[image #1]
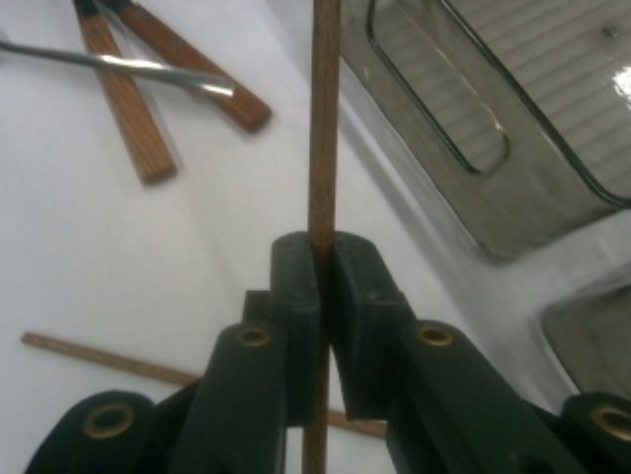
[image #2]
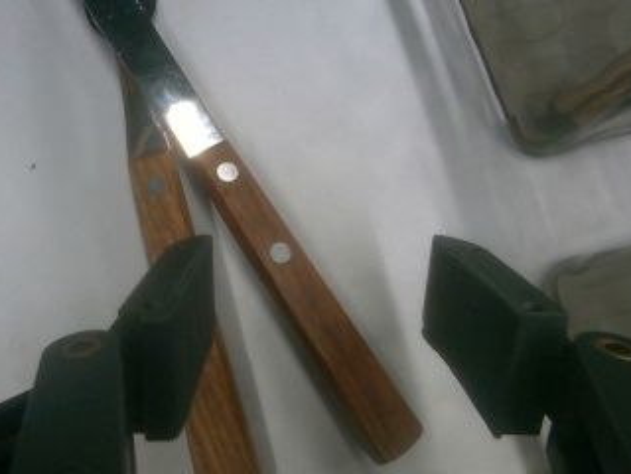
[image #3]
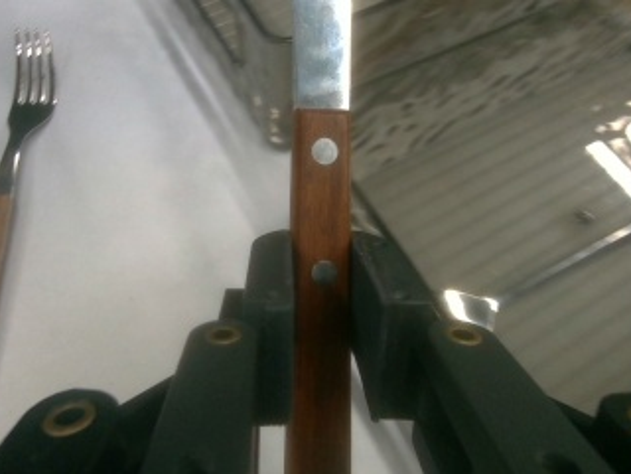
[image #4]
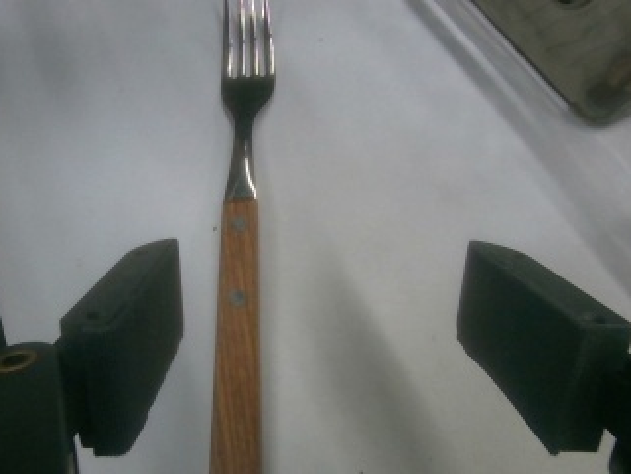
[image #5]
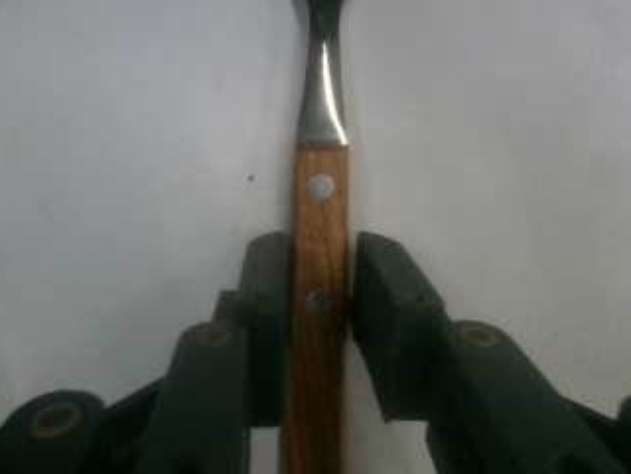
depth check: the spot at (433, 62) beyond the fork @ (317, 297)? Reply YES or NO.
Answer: YES
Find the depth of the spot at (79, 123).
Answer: Depth: 11.0 centimeters.
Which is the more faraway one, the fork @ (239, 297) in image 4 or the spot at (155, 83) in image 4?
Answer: the spot at (155, 83) in image 4
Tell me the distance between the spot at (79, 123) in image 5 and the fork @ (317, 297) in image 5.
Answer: The distance is about 8.1 centimeters.
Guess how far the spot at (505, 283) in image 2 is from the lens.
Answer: I'd say 7.7 centimeters.
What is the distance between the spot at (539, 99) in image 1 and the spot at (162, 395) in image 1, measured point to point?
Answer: Roughly 22.7 centimeters in a straight line.
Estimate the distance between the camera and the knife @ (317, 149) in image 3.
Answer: Depth: 9.0 centimeters.
